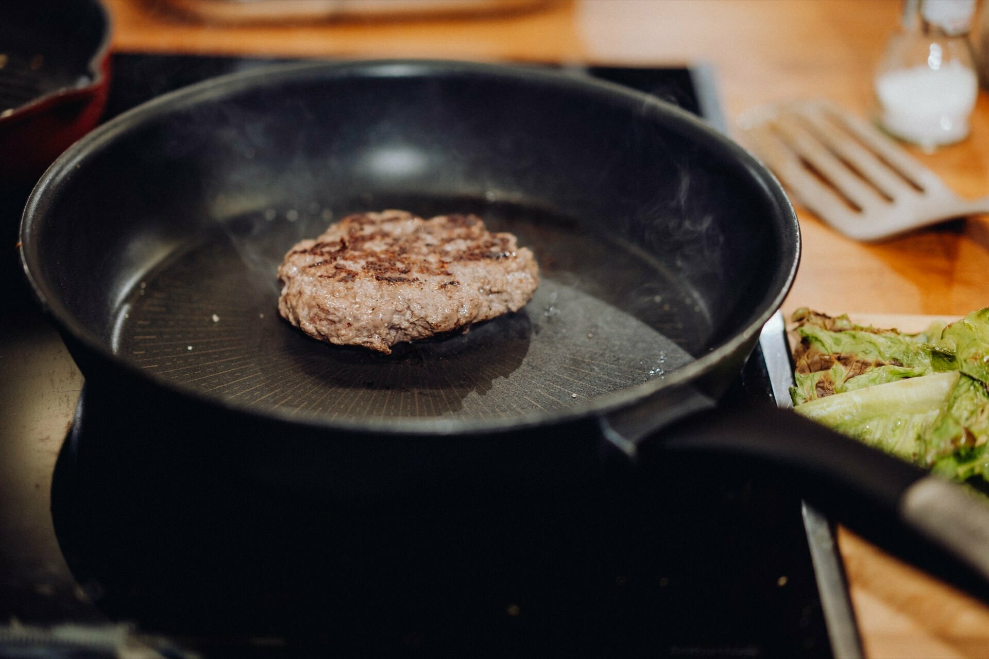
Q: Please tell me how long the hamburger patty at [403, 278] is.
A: 9.9 cm
